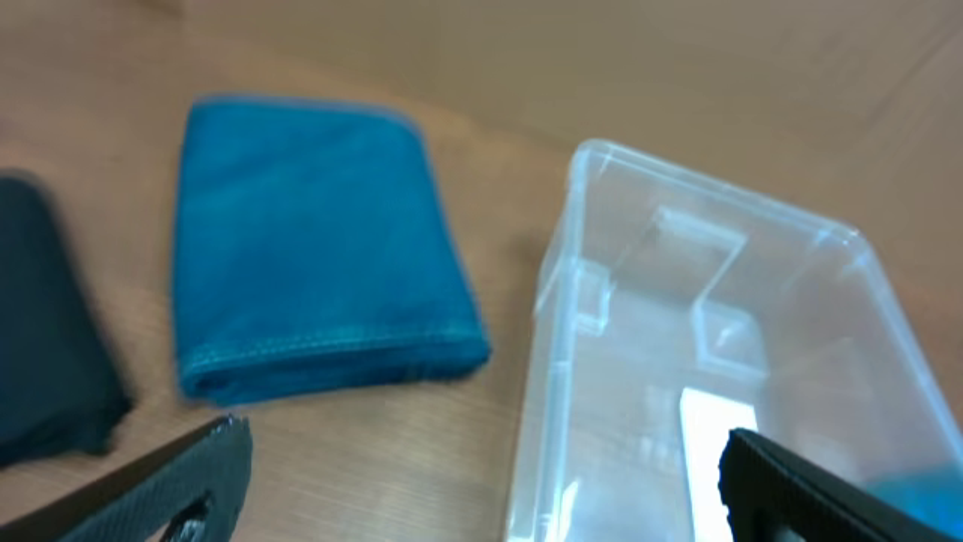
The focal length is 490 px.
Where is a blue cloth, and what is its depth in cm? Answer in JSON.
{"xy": [322, 295], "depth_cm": 34.7}
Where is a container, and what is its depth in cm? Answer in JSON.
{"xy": [719, 321], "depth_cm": 51.2}
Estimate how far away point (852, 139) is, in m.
0.573
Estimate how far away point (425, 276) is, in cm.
38.0
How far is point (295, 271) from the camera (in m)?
0.356
